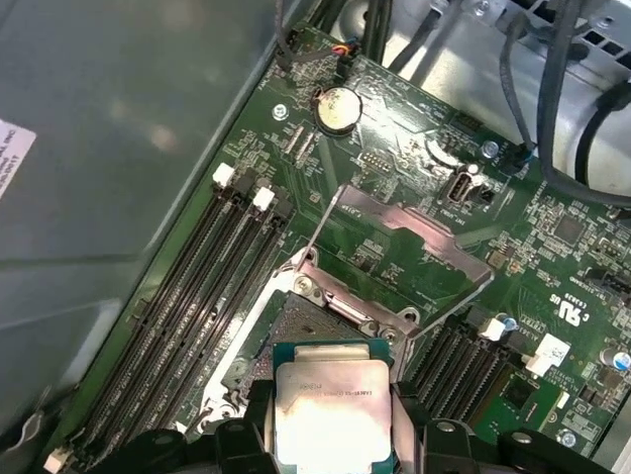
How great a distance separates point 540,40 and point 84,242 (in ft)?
0.745

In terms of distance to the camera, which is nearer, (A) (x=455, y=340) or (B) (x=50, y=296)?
(B) (x=50, y=296)

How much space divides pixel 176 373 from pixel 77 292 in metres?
0.066

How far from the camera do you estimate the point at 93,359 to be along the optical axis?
7.55 inches

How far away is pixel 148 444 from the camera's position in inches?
3.93

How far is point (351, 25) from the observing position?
0.207 meters

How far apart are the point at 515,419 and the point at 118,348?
18.0 cm

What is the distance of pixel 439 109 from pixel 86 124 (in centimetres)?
15.2

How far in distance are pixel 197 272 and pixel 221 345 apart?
36 mm

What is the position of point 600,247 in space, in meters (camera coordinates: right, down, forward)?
(0.135, 0.005, 0.190)

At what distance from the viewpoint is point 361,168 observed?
19.1 centimetres

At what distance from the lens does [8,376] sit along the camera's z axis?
13.6 cm

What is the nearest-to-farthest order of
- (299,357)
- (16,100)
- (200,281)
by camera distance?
1. (16,100)
2. (299,357)
3. (200,281)

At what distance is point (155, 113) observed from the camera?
13.0 centimetres

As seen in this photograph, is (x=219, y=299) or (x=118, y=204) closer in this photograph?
(x=118, y=204)

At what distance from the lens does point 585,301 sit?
0.189m

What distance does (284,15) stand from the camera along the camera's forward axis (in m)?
0.180

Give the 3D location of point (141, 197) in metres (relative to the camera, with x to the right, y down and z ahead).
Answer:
(-0.066, -0.015, 0.152)

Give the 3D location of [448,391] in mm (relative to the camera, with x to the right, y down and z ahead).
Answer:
(62, 72, 185)

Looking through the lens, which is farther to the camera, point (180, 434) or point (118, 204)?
point (118, 204)

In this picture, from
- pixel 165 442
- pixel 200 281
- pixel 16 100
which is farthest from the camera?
pixel 200 281

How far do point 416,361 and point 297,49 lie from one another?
159mm

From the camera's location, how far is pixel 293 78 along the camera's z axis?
19.2 centimetres
